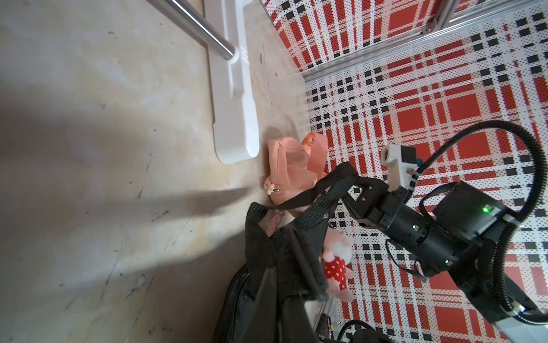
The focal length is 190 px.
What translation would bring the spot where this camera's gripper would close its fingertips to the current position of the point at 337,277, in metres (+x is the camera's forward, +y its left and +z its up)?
(0.446, -0.170, -0.233)

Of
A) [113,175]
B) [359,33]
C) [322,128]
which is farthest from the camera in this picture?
[322,128]

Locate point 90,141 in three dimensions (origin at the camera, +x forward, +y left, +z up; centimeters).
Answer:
(12.2, 11.9, 1.7)

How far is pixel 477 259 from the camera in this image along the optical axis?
0.258 m

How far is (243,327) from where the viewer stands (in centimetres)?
6.2

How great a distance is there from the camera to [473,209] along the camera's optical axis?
0.249 meters

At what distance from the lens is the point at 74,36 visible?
0.122 meters

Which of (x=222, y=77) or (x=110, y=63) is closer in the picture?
(x=110, y=63)

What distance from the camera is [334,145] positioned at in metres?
0.753

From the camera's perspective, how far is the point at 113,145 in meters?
0.134

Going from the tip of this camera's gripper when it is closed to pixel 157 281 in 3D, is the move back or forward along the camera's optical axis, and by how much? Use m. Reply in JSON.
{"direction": "forward", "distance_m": 0.052}

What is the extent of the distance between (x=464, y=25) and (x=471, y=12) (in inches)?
1.20

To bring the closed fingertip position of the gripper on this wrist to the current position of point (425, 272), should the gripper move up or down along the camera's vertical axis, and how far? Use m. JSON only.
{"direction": "down", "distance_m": 0.097}

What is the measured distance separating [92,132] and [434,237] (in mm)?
395

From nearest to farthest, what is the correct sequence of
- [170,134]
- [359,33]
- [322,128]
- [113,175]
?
[113,175]
[170,134]
[359,33]
[322,128]

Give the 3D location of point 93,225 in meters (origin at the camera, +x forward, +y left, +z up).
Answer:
(0.118, 0.113, -0.032)

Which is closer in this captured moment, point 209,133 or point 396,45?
point 209,133

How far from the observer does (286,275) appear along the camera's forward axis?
0.283 feet

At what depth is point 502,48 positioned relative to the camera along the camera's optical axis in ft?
1.881

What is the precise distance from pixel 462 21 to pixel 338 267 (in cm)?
79.9

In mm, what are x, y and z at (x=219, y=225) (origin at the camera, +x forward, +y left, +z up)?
(218, 64, -59)

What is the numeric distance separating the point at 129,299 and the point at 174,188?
7.9 centimetres

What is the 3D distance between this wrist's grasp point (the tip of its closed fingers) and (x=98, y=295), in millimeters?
111

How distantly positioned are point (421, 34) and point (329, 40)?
300 millimetres

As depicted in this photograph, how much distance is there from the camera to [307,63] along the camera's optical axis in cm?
73.7

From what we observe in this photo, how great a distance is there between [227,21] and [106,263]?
0.255 m
